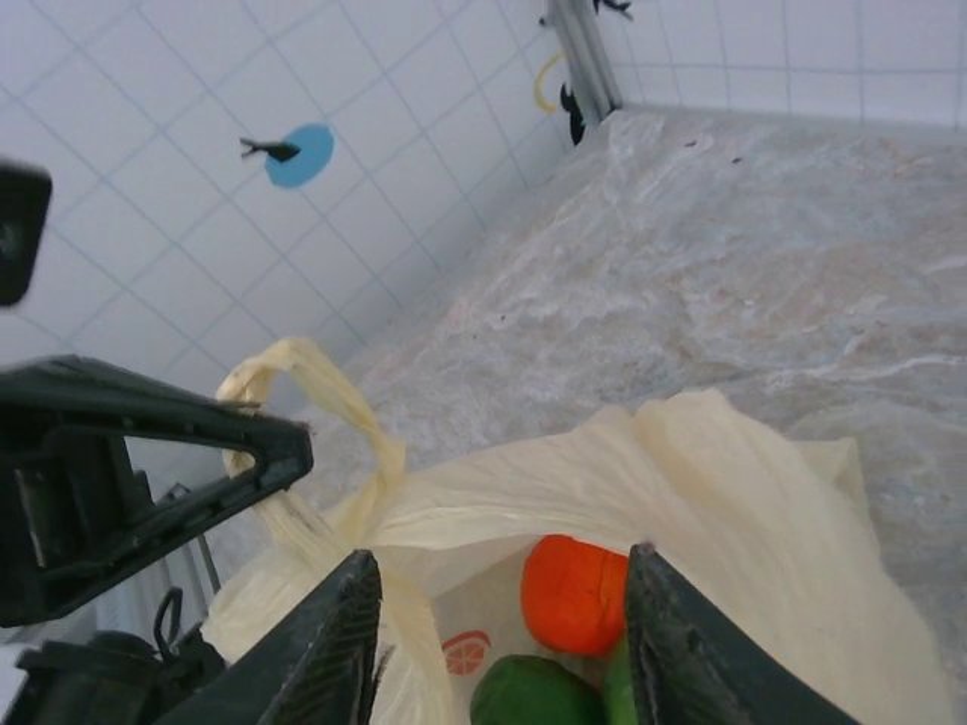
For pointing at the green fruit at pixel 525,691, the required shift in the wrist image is down.
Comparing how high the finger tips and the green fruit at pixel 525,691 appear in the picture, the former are higher.
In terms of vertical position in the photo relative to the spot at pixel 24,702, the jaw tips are further up.
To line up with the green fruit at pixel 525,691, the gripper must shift right.
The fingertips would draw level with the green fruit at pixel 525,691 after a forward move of 12.5 centimeters.
